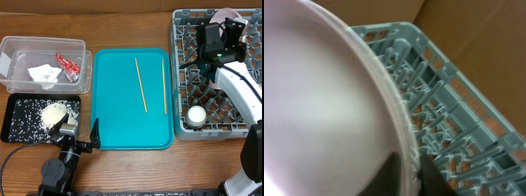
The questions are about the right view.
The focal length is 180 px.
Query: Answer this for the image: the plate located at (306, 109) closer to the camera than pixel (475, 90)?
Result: Yes.
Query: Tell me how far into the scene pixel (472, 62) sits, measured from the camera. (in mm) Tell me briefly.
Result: The range from the camera to pixel (472, 62) is 521 mm.
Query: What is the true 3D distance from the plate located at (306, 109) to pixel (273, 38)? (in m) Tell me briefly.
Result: Measured in 3D, the distance from the plate located at (306, 109) to pixel (273, 38) is 0.05 m.
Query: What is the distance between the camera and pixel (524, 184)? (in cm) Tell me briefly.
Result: In this image, the depth of pixel (524, 184) is roughly 33 cm.
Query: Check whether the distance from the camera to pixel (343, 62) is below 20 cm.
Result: Yes.
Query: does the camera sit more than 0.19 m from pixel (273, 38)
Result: No.
